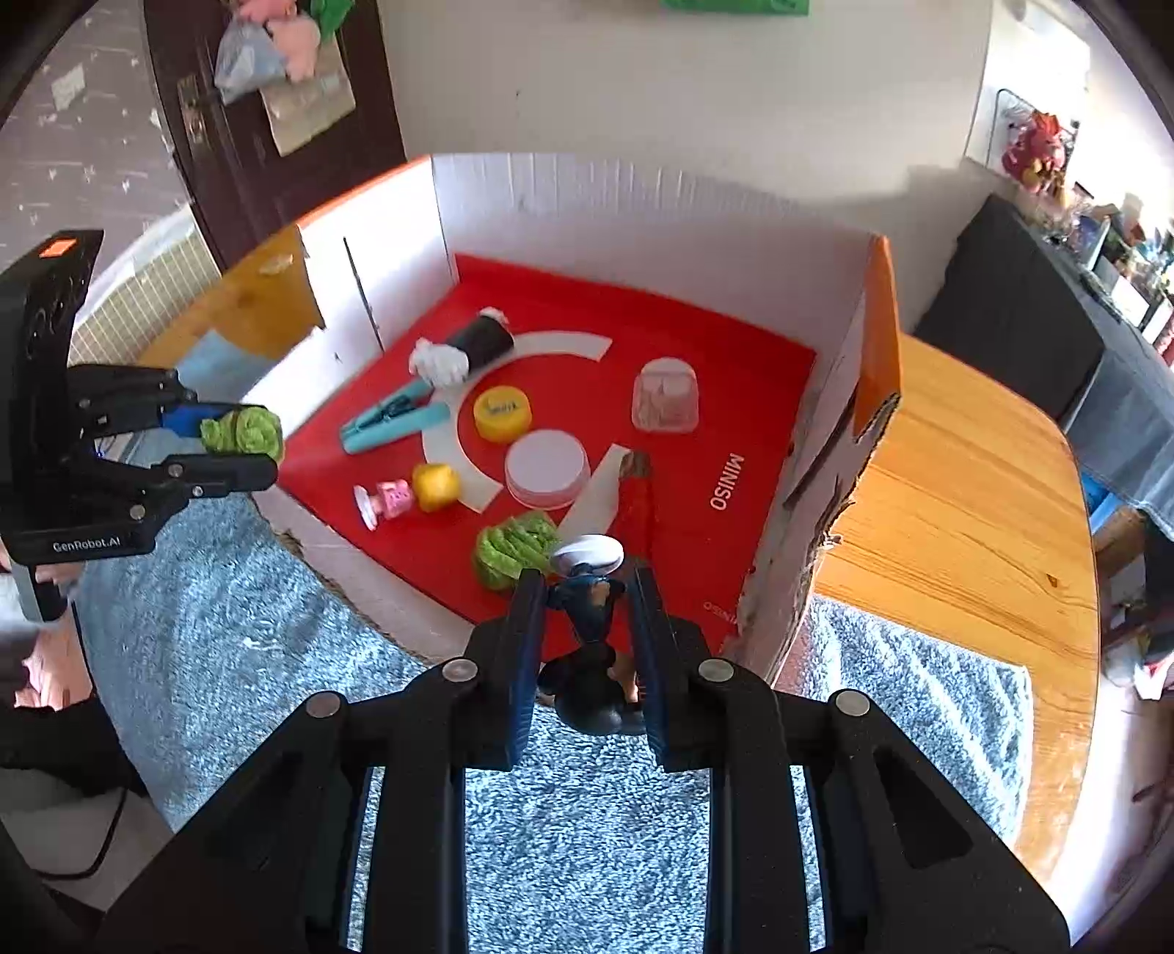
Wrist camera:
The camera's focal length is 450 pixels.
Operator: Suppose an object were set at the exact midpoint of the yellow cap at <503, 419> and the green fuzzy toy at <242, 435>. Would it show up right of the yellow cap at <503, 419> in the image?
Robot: no
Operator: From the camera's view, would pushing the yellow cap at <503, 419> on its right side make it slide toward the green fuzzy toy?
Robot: yes
